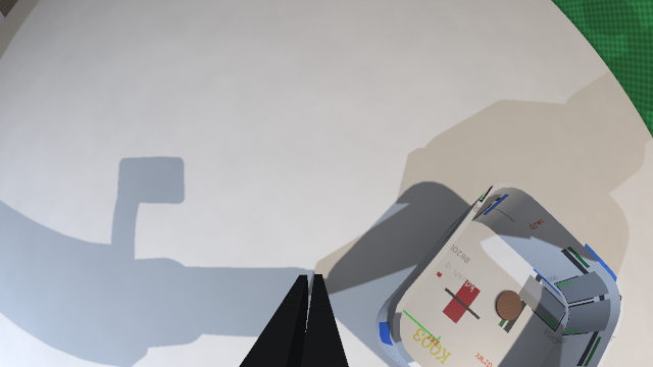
> vertical offset of the bin near (491,266) from the tool axis in the end effector's frame in cm?
0.6 cm up
> vertical offset of the coin near (508,305) from the tool axis in the end effector's frame in cm?
1.5 cm down
> vertical offset of the surface at (221,259) from the tool axis in the end effector's frame in cm?
1.1 cm up
> vertical offset of the surface at (334,141) from the tool axis in the end effector's frame in cm?
8.3 cm up
> vertical offset of the surface at (136,81) from the tool axis in the end effector's frame in cm?
14.7 cm up
> Relative to the gripper, how far over to the left or right is the bin near (491,266) in cm?
10.7 cm to the right
> is the coin near (508,305) more right than the gripper fingers
Yes or no?
Yes
> In which lateral direction, left or right, does the surface at (136,81) sit relative to the gripper?
Left
